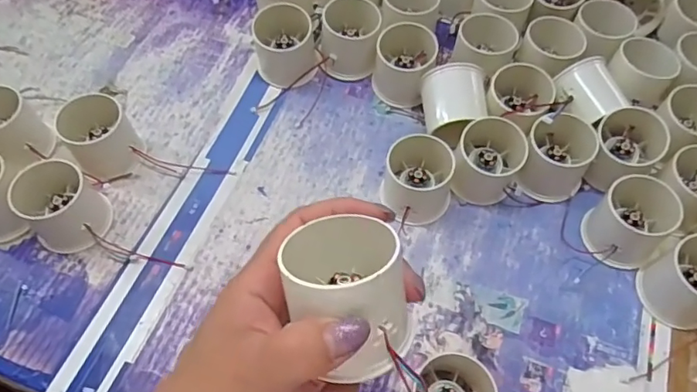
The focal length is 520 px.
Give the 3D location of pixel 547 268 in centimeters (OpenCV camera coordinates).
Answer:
(15.3, 5.6, 39.9)

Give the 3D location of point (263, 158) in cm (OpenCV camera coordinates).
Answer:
(-7.2, -3.2, 45.2)

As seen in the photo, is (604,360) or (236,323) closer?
(236,323)

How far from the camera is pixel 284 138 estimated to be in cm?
46.1

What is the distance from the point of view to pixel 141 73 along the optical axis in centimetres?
50.0

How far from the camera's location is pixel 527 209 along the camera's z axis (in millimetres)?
426

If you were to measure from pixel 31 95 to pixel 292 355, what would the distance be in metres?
0.421

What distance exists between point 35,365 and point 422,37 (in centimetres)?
39.7

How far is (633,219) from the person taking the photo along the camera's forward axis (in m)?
0.389

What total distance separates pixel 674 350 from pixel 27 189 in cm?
48.4

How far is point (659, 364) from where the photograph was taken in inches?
14.22

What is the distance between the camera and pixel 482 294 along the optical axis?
39.0cm

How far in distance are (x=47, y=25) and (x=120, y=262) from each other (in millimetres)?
293

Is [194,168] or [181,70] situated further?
[181,70]

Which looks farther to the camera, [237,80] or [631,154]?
[237,80]

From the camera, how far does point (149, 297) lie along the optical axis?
1.279 ft

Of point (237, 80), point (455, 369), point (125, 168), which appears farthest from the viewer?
point (237, 80)

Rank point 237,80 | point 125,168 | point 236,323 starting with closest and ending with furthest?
point 236,323 < point 125,168 < point 237,80

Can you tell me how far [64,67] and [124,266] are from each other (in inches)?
9.06

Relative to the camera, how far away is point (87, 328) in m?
0.378

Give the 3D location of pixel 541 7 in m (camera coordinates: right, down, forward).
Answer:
(0.175, -0.171, 0.477)

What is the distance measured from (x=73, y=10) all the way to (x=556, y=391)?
57.2 centimetres

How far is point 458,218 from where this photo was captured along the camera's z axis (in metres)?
0.423
